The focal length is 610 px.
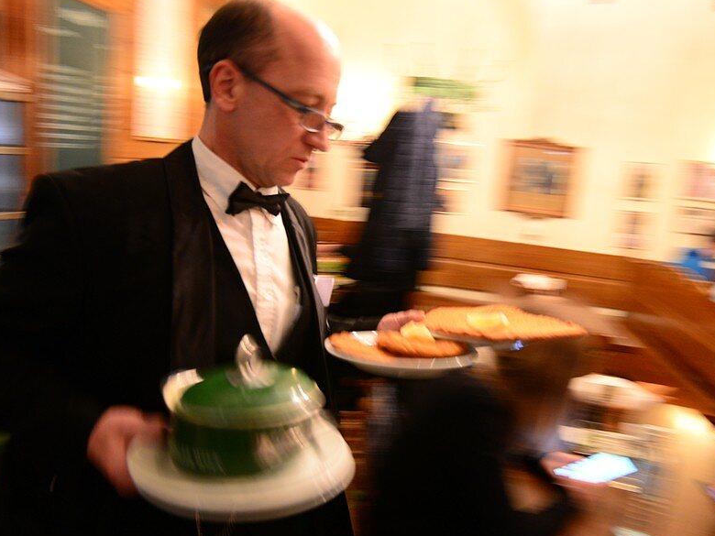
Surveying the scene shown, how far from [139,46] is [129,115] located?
1.70 ft

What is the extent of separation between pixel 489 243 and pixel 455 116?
1494 mm

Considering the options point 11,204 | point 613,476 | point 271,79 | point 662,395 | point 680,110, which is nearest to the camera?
point 271,79

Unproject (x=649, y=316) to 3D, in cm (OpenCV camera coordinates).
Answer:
(272, 45, 548)

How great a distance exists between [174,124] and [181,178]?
14.2 feet

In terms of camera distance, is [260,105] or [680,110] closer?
[260,105]

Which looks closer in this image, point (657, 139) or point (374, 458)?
point (374, 458)

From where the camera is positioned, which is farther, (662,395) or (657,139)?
(657,139)

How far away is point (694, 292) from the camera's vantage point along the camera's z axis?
415 centimetres

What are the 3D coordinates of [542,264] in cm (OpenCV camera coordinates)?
(214, -4, 691)

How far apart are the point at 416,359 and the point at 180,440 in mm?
796

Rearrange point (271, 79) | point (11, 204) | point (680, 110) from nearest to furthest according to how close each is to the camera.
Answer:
1. point (271, 79)
2. point (11, 204)
3. point (680, 110)

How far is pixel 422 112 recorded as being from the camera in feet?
14.7

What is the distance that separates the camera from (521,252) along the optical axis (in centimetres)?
695

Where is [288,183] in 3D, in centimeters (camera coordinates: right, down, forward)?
(-15, -18, 135)

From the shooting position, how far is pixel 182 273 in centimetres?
118

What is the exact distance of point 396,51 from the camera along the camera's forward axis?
7024 mm

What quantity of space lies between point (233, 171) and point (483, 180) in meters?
6.05

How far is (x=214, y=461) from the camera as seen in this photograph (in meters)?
0.86

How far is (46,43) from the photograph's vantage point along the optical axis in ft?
11.7

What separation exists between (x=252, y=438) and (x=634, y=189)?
6.78 meters

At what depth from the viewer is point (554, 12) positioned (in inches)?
262

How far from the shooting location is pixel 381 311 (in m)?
4.26
